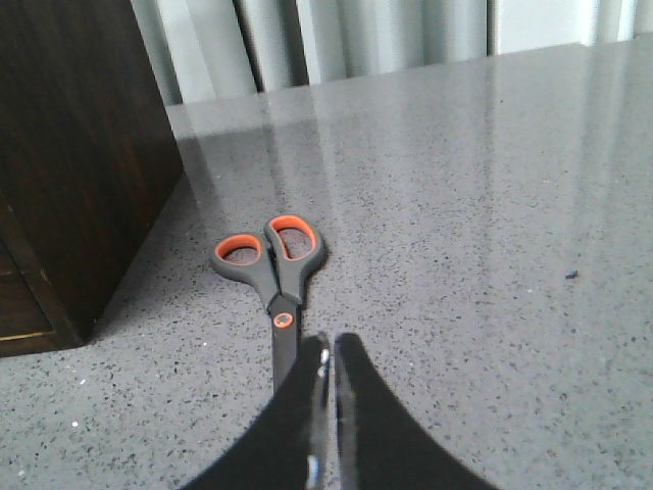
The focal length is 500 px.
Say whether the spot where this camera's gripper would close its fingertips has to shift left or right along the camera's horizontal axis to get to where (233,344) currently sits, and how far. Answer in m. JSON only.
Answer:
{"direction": "left", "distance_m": 0.056}

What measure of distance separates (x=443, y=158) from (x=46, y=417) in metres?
0.35

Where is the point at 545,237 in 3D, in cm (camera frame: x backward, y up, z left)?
(-32.7, -0.2, -14.0)

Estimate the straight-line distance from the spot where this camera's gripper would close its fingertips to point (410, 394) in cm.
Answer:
13.2

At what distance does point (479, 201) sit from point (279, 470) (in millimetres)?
340

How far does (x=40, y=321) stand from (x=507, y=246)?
0.29 meters

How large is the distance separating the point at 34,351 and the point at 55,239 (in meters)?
0.07

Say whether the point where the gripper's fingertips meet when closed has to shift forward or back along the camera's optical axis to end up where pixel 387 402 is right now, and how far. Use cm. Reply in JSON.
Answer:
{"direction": "back", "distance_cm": 3.5}

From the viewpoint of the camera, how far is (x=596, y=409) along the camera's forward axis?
216 millimetres

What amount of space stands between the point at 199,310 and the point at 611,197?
294 mm

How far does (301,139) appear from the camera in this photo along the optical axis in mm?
551

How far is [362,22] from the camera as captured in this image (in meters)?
0.70

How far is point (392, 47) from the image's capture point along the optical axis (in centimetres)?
70.8

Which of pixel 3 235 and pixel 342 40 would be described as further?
pixel 342 40

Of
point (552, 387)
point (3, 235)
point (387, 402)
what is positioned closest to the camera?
point (387, 402)

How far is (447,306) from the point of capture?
28.5 centimetres

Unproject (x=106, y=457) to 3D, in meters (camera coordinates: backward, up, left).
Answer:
(-0.232, -0.103, 0.103)

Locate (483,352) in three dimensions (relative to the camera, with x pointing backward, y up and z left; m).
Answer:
(-0.252, -0.059, -0.077)

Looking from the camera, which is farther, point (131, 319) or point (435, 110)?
point (435, 110)

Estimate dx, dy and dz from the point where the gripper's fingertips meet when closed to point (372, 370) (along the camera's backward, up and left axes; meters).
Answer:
(0.023, 0.006, -0.007)

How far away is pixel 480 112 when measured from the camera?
0.54 metres

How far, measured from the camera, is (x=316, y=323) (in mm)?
289

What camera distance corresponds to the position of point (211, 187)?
0.47m

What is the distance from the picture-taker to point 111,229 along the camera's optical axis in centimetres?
34.6

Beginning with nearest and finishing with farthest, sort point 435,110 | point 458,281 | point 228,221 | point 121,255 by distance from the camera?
point 458,281 → point 121,255 → point 228,221 → point 435,110

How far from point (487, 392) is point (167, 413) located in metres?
0.15

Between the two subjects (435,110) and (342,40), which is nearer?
(435,110)
